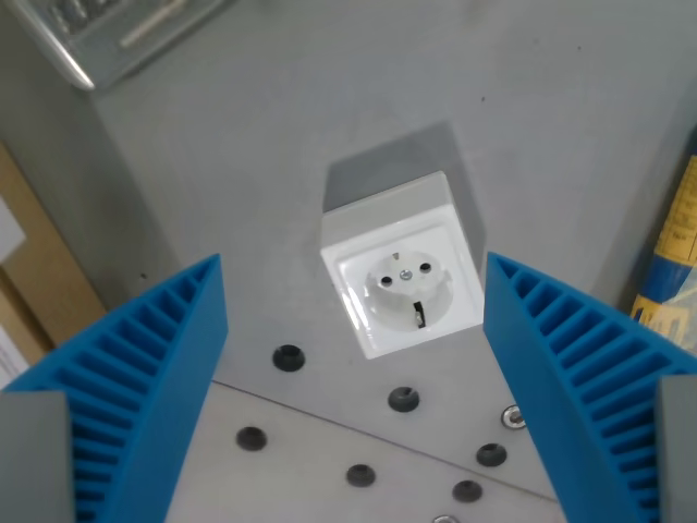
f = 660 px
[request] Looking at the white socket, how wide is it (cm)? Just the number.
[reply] 6.1
